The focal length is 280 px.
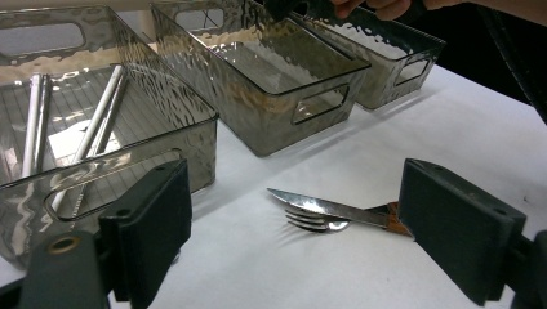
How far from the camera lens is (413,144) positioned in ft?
1.137

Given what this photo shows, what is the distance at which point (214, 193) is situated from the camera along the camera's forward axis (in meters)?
0.250

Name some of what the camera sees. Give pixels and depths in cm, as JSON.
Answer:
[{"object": "fork", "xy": [316, 223], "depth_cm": 23.8}]

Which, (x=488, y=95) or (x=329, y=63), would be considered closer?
(x=329, y=63)

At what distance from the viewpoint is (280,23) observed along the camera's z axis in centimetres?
40.7

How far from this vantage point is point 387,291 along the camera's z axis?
20.6 centimetres

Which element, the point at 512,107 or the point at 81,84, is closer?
the point at 81,84

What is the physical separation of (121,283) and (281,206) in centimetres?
19.0

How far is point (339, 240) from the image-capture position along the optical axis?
0.763ft

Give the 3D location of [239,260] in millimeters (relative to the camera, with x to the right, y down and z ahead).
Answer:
(-25, 79, 208)

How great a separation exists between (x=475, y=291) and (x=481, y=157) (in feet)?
1.152

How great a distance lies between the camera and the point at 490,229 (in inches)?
2.50

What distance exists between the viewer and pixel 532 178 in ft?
1.085

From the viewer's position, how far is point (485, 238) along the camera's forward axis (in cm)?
6.5

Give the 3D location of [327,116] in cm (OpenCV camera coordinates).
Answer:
(6.1, -4.4, 32.1)

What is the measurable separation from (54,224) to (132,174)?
0.265 ft

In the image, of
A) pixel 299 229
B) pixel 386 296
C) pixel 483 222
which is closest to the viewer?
pixel 483 222

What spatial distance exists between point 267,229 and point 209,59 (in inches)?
7.30
